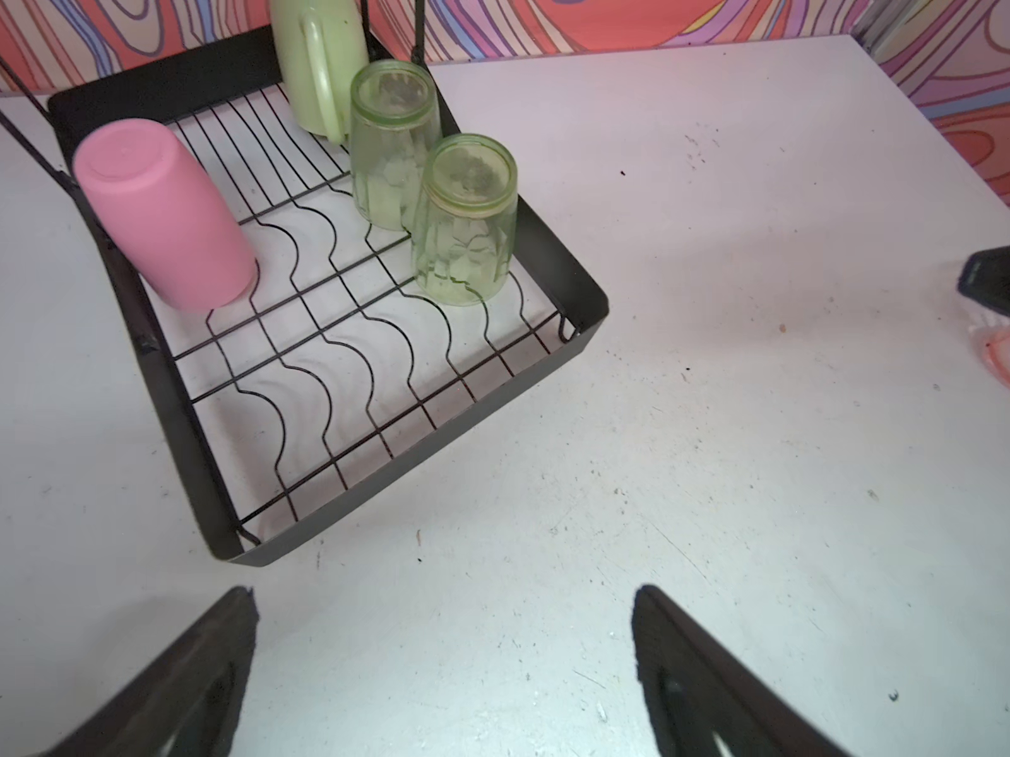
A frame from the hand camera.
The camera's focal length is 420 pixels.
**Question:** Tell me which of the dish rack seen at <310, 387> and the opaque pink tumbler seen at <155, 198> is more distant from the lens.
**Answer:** The farther one is the dish rack.

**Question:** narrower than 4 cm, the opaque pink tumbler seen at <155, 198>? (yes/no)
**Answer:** no

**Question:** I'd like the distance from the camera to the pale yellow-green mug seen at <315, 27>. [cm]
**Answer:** The camera is 33.2 cm from the pale yellow-green mug seen at <315, 27>.

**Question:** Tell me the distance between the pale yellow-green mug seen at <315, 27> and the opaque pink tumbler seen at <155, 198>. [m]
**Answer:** Just about 0.190 m.

